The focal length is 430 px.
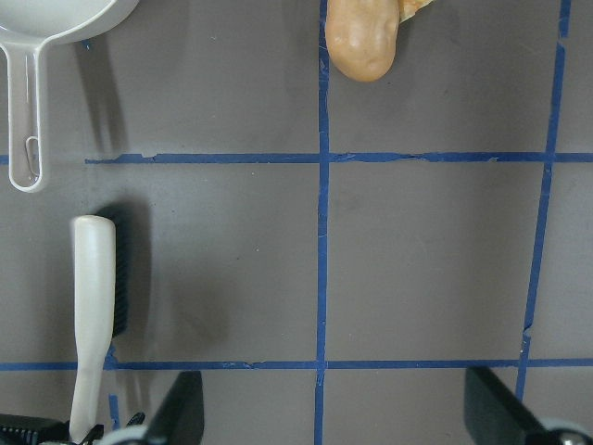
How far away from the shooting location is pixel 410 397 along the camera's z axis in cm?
50.9

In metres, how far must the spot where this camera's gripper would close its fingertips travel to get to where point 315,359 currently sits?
0.351

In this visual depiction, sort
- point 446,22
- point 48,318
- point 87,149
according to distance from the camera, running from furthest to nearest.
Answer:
point 48,318 > point 87,149 > point 446,22

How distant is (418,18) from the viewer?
0.415 meters

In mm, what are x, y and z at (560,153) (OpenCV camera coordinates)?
(273, -73, 446)

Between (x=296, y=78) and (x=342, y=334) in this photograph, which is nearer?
(x=296, y=78)

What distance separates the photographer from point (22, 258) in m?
0.473

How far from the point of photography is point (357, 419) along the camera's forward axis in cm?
51.6

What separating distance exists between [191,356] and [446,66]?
1.366 feet

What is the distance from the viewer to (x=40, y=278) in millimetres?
478

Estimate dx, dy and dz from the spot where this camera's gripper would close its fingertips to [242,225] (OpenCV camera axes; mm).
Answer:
(-71, -56, 301)

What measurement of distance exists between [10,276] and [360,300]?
39.1cm

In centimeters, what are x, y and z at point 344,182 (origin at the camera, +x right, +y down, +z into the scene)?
(4.9, -4.4, 45.2)

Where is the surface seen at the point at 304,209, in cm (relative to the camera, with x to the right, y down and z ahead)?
(0.7, -1.6, 45.8)

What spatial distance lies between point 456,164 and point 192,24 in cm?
29.9

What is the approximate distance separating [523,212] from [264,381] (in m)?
0.345

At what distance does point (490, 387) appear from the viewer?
0.127 meters

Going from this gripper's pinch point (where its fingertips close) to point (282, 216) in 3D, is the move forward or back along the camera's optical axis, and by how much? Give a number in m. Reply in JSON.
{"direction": "forward", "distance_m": 0.299}

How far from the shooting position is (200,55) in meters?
0.422

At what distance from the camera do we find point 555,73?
428 mm

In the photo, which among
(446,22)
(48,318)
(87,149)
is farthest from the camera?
(48,318)

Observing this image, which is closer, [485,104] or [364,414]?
[485,104]

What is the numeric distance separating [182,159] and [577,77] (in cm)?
40.8

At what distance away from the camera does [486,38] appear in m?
0.420

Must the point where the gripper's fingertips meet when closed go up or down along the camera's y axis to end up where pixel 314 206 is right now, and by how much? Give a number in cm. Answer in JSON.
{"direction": "up", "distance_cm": 7.7}

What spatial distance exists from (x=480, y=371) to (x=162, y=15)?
16.37 inches

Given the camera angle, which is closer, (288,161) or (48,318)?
(288,161)
